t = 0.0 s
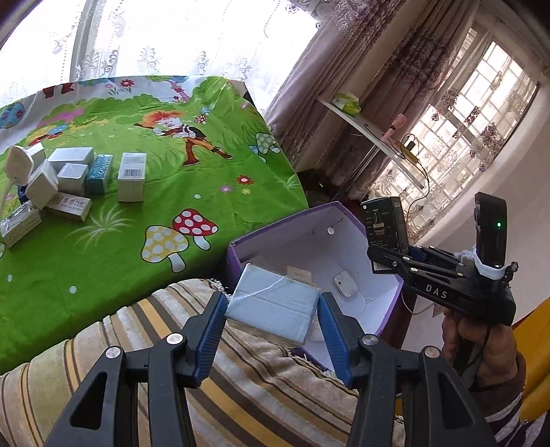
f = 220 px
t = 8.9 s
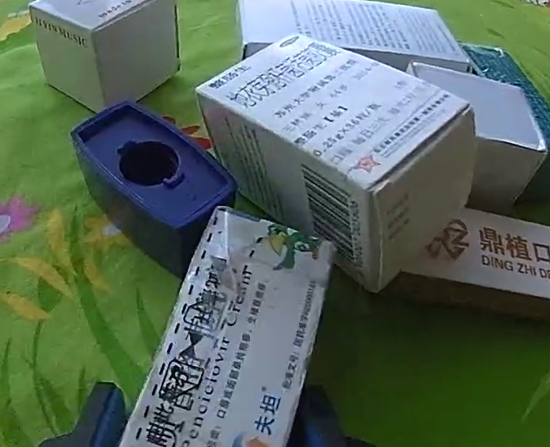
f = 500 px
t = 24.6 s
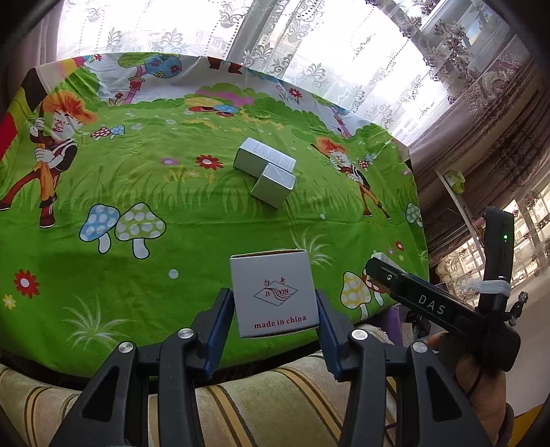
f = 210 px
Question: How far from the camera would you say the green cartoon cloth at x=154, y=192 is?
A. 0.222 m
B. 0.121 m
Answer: A.

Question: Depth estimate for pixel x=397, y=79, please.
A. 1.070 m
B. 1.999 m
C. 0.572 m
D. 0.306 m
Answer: C.

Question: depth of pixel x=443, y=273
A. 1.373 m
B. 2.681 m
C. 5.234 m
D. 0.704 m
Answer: A.

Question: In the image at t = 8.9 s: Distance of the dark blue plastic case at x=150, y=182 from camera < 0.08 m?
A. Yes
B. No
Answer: B.

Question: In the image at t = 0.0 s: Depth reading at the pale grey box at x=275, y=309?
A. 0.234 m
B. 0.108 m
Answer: B.

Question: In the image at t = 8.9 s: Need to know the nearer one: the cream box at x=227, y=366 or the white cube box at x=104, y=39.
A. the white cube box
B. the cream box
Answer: B.

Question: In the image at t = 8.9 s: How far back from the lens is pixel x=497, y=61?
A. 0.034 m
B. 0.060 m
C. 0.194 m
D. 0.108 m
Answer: C.

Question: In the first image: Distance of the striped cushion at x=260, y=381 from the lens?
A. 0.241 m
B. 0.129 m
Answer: B.

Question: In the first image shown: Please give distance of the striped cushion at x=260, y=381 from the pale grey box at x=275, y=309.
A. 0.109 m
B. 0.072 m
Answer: B.

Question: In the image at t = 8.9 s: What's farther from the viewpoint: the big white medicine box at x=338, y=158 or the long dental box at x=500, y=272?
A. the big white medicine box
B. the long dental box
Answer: B.

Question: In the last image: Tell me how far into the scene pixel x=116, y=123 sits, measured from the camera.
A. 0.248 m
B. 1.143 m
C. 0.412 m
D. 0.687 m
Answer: A.

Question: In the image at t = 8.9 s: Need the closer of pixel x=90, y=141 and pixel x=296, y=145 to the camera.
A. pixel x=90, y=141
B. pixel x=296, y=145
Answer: B.

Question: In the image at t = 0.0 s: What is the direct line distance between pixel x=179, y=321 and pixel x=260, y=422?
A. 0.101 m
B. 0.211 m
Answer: A.

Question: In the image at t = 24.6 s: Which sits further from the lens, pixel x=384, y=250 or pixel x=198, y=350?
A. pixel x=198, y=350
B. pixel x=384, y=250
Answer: B.

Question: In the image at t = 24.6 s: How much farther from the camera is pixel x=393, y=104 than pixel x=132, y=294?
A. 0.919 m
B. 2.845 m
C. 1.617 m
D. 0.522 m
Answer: D.

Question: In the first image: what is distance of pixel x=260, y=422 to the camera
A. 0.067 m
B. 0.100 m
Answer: B.

